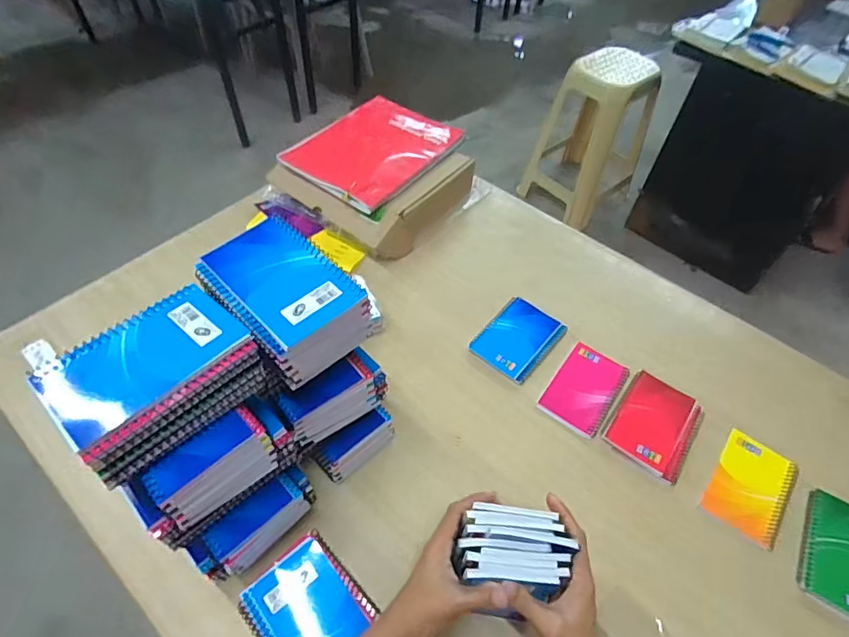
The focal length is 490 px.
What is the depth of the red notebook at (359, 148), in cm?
88.1
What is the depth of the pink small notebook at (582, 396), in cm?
67.4
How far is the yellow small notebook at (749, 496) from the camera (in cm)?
60.5
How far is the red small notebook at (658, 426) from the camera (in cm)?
64.0
